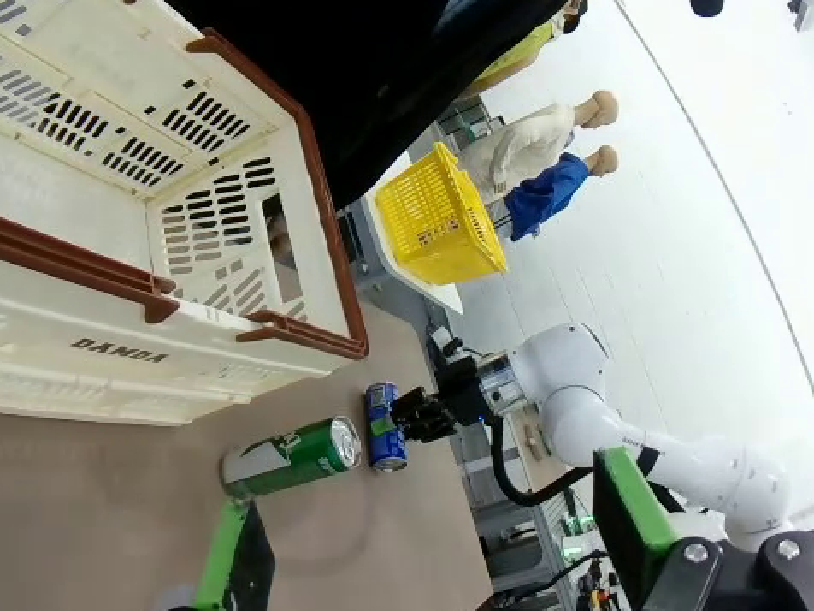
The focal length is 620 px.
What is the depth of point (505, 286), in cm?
475.9
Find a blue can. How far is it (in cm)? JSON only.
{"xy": [387, 438], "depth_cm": 88.5}
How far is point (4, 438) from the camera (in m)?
0.364
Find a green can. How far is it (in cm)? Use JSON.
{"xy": [318, 450], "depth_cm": 54.2}
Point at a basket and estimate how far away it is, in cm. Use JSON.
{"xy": [76, 165], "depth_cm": 52.3}
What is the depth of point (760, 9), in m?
4.005
